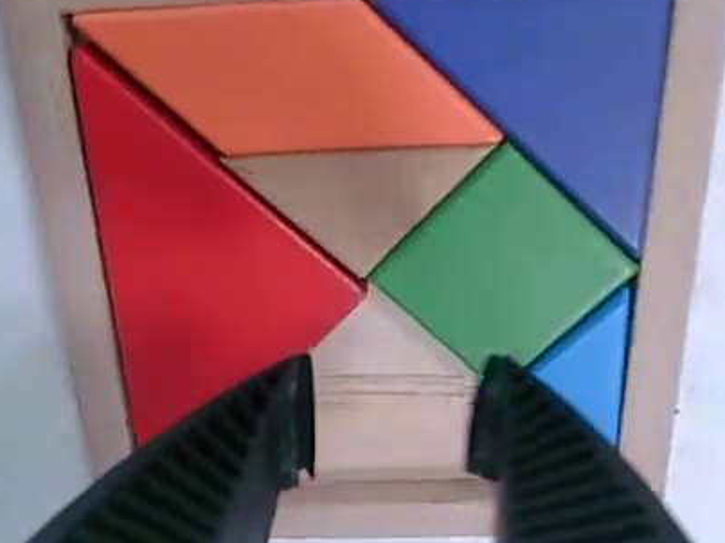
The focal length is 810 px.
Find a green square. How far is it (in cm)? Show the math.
Position in the image: (501, 270)
Opposite edges: (437, 337), (570, 204)
Size in the image = √((570 - 437)² + (337 - 204)²) = 188 px
Actual size ≈ 3.4 cm
Depth = focal length × actual size / size in the image = 810 × 3.4 / 188 = 14.6 cm
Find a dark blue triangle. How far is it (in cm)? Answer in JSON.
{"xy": [560, 62], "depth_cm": 13.3}
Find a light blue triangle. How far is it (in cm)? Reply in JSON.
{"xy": [583, 367], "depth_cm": 15.3}
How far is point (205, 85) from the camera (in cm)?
13.6
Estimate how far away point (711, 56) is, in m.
0.132
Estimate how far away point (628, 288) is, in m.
0.150
